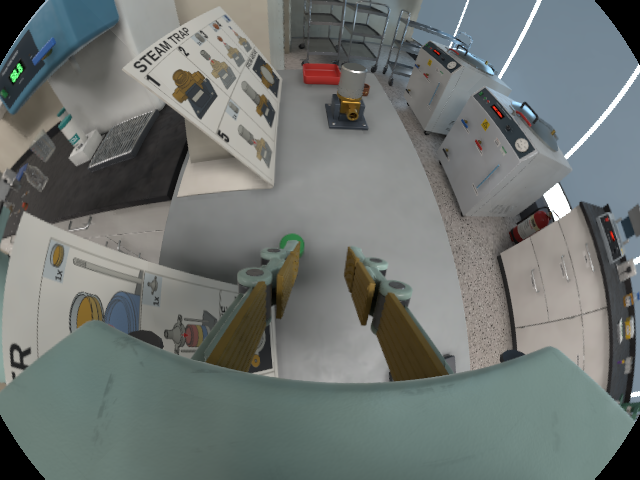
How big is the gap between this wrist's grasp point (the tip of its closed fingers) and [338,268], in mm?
127

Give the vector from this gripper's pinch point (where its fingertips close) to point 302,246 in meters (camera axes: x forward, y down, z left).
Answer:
(0.114, -0.015, 0.028)

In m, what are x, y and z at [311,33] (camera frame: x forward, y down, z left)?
(2.684, -3.675, 0.151)

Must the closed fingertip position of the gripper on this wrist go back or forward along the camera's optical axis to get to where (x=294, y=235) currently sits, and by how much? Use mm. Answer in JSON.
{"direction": "forward", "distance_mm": 119}

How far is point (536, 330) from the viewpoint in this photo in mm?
802

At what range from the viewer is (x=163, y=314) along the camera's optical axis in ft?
0.48

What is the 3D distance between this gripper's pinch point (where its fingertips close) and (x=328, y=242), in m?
0.14

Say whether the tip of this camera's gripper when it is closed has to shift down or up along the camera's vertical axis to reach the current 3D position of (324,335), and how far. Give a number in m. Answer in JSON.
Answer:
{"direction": "down", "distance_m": 0.107}

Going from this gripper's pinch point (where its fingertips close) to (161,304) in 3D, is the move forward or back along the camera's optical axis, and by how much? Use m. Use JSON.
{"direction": "back", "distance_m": 0.052}

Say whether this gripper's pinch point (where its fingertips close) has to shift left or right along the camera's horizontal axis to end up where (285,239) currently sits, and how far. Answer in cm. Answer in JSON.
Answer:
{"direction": "left", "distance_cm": 5.2}

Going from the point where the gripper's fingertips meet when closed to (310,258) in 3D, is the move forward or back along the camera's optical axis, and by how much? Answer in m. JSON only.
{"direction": "forward", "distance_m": 0.126}

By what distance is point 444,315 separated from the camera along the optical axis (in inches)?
11.81

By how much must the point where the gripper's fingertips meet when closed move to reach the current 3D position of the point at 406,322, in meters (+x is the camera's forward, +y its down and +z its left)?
(-0.110, 0.013, -0.036)

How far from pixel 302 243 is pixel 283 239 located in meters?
0.03

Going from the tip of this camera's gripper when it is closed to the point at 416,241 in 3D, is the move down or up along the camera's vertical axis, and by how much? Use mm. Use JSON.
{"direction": "up", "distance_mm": 22}

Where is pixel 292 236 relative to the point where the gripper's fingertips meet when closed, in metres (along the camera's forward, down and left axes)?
(0.119, -0.030, 0.043)

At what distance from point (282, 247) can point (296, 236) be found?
1.03 inches

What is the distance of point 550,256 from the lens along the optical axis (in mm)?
759

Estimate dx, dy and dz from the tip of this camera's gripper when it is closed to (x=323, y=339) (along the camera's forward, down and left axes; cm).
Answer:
(8.2, 11.2, -0.2)
